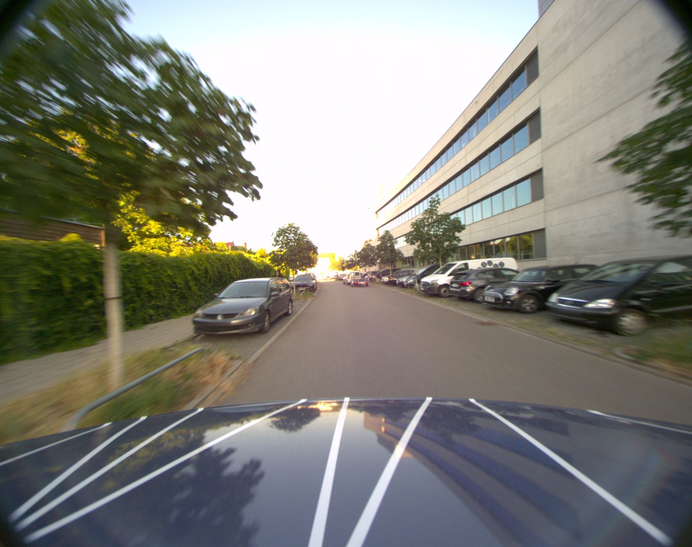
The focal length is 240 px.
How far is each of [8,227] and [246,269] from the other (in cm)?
1377

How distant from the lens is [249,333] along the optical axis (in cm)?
575

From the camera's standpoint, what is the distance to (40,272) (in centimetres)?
496

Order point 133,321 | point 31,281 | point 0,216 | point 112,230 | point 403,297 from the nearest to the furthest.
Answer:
point 0,216 < point 112,230 < point 31,281 < point 133,321 < point 403,297

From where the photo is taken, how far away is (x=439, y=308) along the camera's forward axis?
10612 millimetres

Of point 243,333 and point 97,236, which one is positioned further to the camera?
point 243,333

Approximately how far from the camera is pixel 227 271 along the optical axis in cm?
1288

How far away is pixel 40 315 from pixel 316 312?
7.36m

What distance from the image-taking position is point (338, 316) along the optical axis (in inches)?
369

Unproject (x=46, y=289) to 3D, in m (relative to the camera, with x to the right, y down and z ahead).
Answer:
(-6.41, 0.28, 5.17)

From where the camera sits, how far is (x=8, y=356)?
179 inches

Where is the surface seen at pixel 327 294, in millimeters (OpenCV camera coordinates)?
(-1477, 1352, 18103)

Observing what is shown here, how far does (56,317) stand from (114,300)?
1.35 m

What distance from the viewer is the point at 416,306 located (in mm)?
11131

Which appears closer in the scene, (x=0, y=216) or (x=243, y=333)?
(x=0, y=216)

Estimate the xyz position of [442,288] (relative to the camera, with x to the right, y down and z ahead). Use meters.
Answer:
(4.99, 0.67, 12.70)

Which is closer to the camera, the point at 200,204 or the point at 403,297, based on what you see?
the point at 200,204

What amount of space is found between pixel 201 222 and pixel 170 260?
8.51m

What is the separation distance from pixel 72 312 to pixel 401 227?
120ft

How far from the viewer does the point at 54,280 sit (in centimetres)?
527

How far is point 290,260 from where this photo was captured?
45.1 ft

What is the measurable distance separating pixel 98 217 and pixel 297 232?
12.3 m

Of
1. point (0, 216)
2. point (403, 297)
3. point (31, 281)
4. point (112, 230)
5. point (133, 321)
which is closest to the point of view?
point (0, 216)
